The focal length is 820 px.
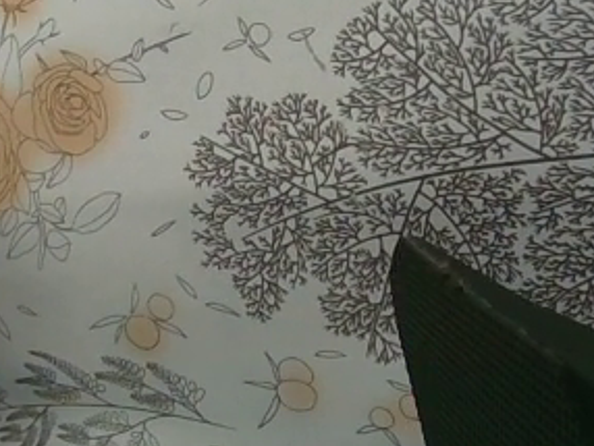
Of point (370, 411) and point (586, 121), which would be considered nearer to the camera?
point (586, 121)

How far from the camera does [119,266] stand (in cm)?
23.0

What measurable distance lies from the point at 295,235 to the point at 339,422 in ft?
0.162

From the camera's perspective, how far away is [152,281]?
0.742 feet

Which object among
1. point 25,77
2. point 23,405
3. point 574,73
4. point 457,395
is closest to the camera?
point 457,395

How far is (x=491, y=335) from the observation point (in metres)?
0.110

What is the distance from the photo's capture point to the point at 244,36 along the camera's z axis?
0.642ft

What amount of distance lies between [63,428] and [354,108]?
14.1 centimetres

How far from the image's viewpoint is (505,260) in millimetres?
188

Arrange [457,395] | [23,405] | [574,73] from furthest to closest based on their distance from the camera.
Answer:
[23,405] > [574,73] > [457,395]

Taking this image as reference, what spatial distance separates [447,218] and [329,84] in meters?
0.040

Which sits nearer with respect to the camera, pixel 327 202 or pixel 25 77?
pixel 327 202

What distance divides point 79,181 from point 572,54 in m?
0.131

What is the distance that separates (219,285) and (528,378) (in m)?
0.127

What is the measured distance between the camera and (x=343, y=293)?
0.205m

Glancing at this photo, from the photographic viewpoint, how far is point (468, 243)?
190mm

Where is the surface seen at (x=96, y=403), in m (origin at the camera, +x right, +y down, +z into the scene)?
(-0.061, 0.055, 0.247)

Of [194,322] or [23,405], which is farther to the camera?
[23,405]

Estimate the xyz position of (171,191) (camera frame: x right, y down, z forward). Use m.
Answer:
(-0.034, -0.008, 0.216)

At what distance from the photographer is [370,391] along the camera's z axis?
209 mm

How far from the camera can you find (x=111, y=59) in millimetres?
212

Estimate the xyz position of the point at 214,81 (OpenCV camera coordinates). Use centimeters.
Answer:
(-2.1, -3.5, 20.2)

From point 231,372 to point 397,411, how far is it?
45 mm
